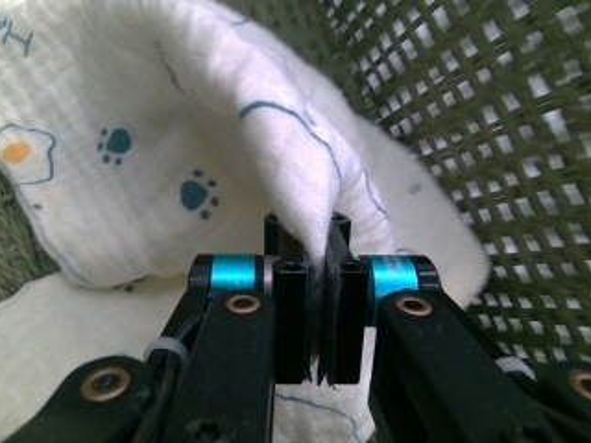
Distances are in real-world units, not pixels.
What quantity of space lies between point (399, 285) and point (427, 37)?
0.419 feet

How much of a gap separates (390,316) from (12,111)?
0.160 meters

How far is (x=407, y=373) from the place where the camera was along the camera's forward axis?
0.210 feet

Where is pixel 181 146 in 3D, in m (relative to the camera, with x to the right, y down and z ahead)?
(-0.042, -0.028, 0.145)

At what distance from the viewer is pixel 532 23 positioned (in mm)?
135

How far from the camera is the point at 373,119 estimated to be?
0.701ft

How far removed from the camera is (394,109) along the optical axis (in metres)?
0.202

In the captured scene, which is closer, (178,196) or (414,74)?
(178,196)

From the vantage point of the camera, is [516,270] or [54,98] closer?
[54,98]

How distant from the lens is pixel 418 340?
0.214 ft

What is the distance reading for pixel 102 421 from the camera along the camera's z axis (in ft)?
0.156

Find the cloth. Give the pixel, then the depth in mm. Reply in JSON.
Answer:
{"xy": [279, 176], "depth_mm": 90}

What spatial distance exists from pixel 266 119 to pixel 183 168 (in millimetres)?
64

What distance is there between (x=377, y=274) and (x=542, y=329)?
0.130m

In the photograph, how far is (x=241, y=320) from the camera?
0.068 meters

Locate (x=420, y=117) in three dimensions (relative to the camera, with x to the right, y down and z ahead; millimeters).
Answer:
(57, -48, 191)

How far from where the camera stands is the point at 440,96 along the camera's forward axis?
0.175 m

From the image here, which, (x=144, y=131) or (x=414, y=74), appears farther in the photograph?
(x=414, y=74)
